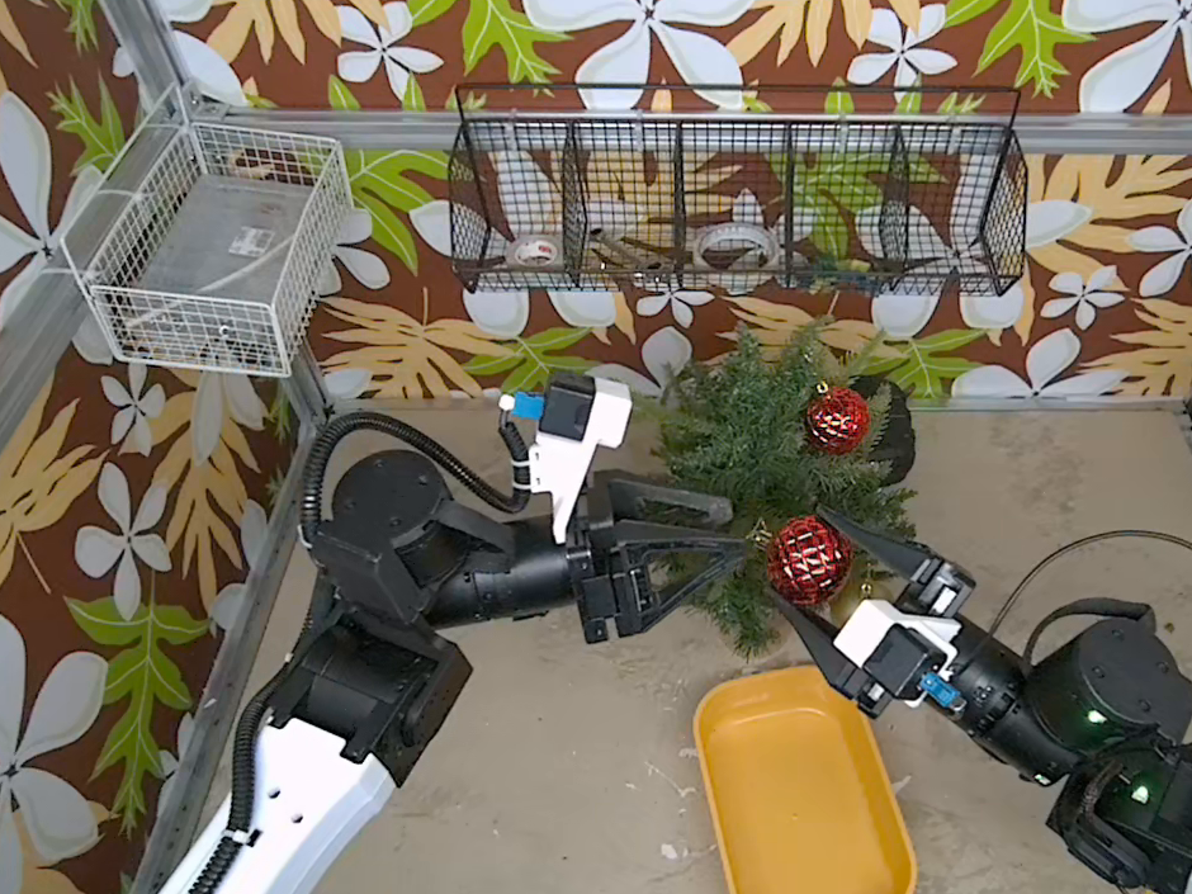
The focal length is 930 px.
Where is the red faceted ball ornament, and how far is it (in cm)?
(837, 421), 72.5 cm
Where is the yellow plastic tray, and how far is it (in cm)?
(776, 751), 91.6 cm
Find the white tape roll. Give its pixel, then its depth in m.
(728, 241), 1.007 m
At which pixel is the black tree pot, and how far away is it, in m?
(897, 439), 1.115 m
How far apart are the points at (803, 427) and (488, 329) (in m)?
0.593
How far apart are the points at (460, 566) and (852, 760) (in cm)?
53.5
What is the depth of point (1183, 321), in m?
1.171
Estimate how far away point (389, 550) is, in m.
0.458
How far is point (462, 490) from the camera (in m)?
0.567
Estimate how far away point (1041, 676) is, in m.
0.507
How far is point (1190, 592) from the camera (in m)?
1.049
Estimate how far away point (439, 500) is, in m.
0.469
